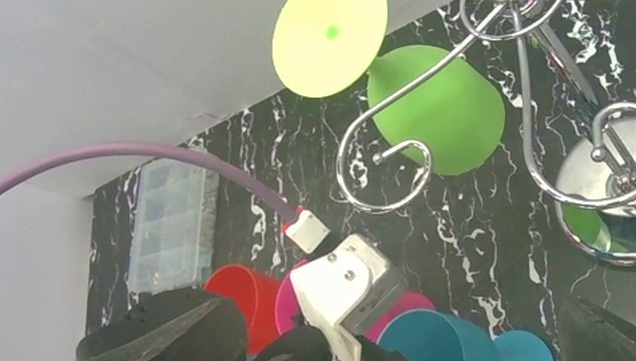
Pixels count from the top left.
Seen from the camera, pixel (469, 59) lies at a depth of 0.68 m.
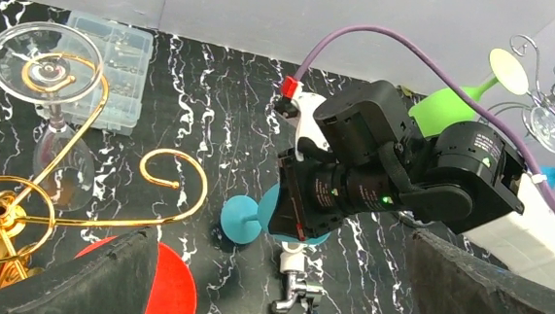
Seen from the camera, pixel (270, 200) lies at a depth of 0.56 m.
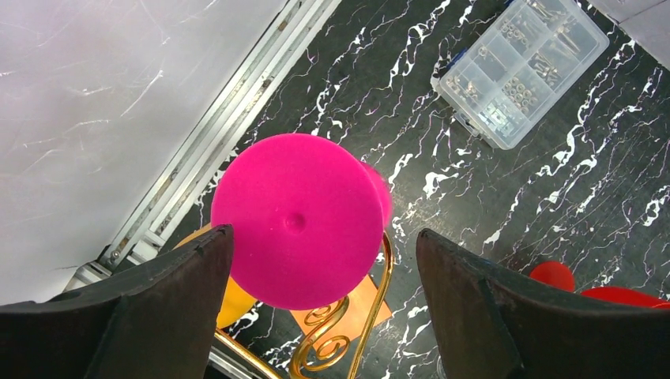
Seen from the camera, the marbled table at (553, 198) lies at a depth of 0.51 m.
